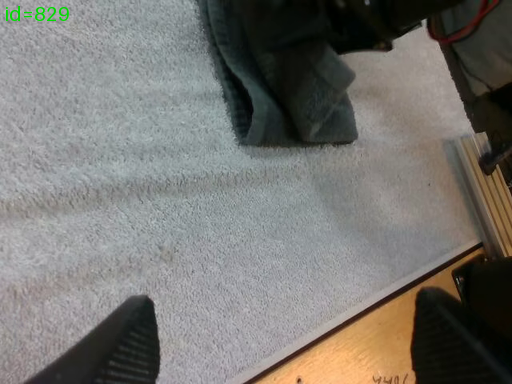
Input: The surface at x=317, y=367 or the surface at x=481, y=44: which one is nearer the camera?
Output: The surface at x=317, y=367
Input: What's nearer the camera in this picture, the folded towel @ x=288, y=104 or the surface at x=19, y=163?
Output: The surface at x=19, y=163
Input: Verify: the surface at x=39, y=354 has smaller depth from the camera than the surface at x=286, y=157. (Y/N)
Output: Y
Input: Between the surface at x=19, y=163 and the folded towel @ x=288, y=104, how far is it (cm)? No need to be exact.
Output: ~21cm
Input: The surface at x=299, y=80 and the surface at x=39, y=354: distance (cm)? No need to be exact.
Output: ~26cm
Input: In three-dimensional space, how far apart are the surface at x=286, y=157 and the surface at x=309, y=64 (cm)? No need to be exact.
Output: ~8cm
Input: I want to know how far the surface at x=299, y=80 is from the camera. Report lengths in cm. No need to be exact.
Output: ~38cm
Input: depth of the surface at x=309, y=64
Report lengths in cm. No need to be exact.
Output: ~37cm
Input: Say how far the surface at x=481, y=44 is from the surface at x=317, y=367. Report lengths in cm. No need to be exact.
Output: ~106cm
